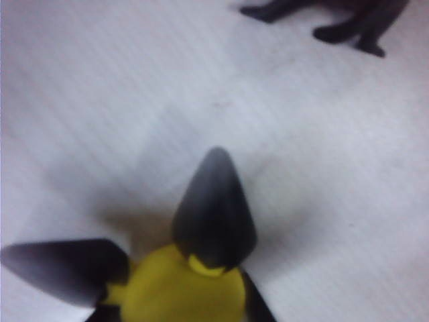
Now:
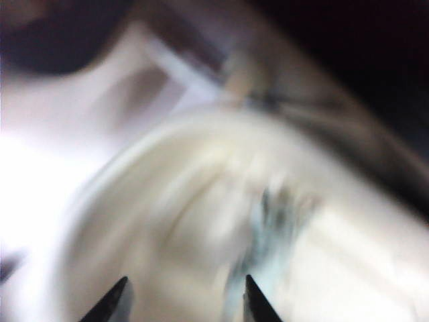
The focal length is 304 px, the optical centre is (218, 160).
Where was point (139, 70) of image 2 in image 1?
out of view
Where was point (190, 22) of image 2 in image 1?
out of view
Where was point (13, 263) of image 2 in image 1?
out of view
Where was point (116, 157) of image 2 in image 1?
out of view
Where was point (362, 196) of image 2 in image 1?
out of view
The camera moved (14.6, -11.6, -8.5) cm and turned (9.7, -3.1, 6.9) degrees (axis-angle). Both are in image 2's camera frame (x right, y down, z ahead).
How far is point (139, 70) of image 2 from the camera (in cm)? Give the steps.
Same point in image 1: out of view, so can't triangulate
Estimated depth ≈ 13.2 cm
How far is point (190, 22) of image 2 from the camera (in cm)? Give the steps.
Same point in image 1: out of view, so can't triangulate
Estimated depth ≈ 12.7 cm
